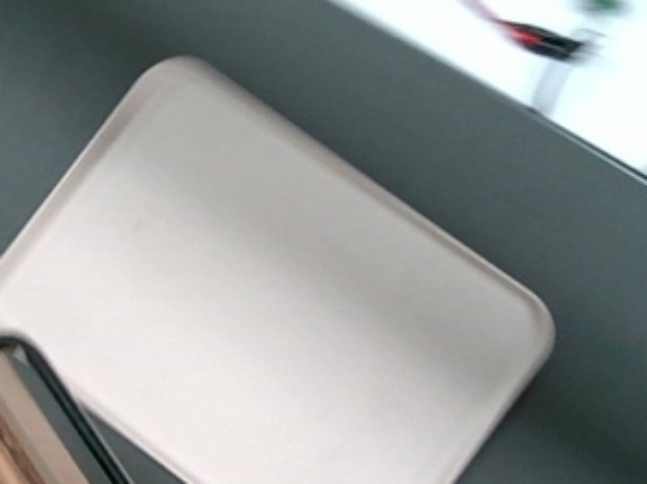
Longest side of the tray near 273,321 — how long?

15.1 inches.

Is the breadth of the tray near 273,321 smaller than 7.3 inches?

No.

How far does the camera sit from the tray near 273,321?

25.4 inches.

